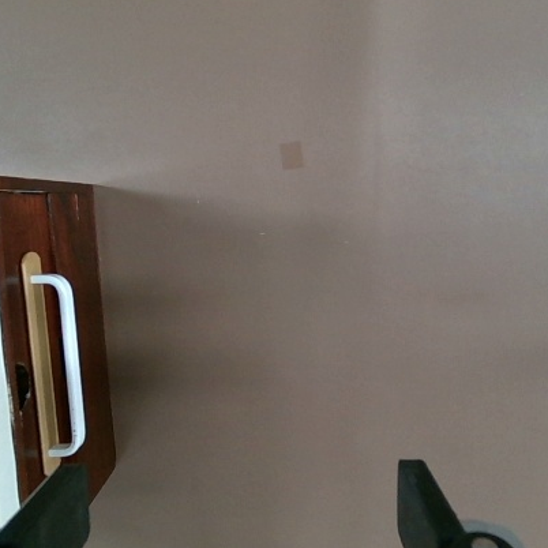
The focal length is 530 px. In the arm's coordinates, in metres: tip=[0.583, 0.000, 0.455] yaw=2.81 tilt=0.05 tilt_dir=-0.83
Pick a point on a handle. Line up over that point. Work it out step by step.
Handle: at (68, 364)
Spot straight below the gripper: (283, 265)
Gap right in the picture ~ -0.192 m
Gap up in the picture ~ -0.071 m
Picture right, in the arm's axes = (cos(yaw), sin(yaw)) = (cos(2.81), sin(2.81)) = (-0.946, 0.326)
Picture up, in the arm's axes = (-sin(yaw), cos(yaw)) = (-0.326, -0.946)
Move = gap right * picture right + gap up * picture up = -0.192 * (-0.946, 0.326) + (-0.071) * (-0.326, -0.946) = (0.205, 0.005) m
Goal = tip + move = (0.583, 0.000) + (0.205, 0.005) = (0.788, 0.005) m
Length of the move = sqrt(0.205**2 + 0.005**2) = 0.205 m
Lined up already (within 0.02 m)? 0.205 >= 0.02, so no
